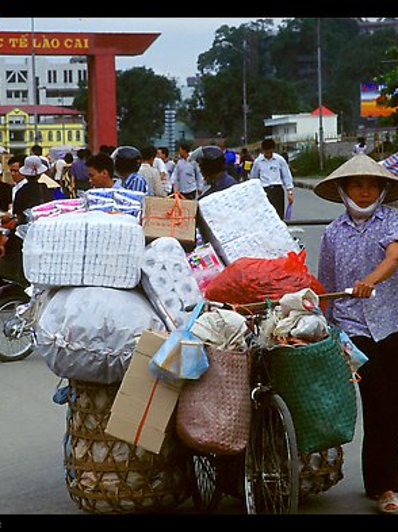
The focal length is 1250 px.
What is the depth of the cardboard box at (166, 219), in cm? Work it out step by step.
Edge pixels: (142, 223), (196, 223)
Actual span ≈ 27.9 cm
Span in pixels = 196 - 142 = 54 px
Depth = focal length · actual span / span in pixels = 1250 · 27.9 / 54 = 645.8 cm
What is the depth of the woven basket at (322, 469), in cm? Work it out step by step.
Edge pixels: (341, 447), (303, 496)
Actual span ≈ 29.9 cm
Span in pixels = √((341 - 303)² + (496 - 447)²) = 62 px
Depth = focal length · actual span / span in pixels = 1250 · 29.9 / 62 = 602.8 cm
